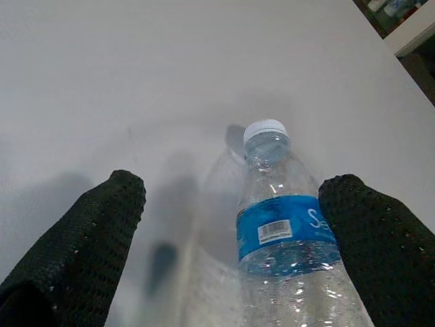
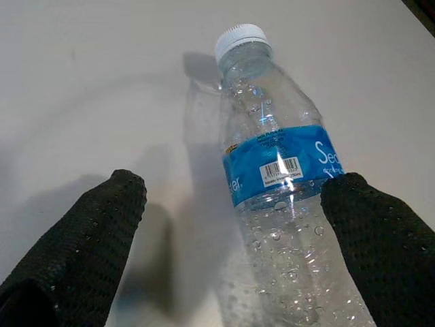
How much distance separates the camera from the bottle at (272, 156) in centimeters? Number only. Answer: 11.4
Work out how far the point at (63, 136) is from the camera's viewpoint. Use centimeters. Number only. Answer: 12.8
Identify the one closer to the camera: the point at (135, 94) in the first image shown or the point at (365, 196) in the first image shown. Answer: point at (365, 196) in the first image shown
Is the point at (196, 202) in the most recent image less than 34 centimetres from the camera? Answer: yes
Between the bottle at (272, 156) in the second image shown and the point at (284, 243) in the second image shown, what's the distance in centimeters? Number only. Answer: 3.4
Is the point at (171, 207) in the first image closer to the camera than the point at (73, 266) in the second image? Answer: no
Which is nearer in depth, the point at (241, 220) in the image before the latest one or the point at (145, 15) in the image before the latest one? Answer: point at (241, 220) in the image before the latest one
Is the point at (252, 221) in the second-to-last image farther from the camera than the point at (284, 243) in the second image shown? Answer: yes
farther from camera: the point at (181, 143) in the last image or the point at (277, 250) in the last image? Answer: point at (181, 143) in the last image
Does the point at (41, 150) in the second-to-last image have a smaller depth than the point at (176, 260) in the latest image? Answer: no
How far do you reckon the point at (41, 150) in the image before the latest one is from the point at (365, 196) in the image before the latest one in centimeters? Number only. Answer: 15.3
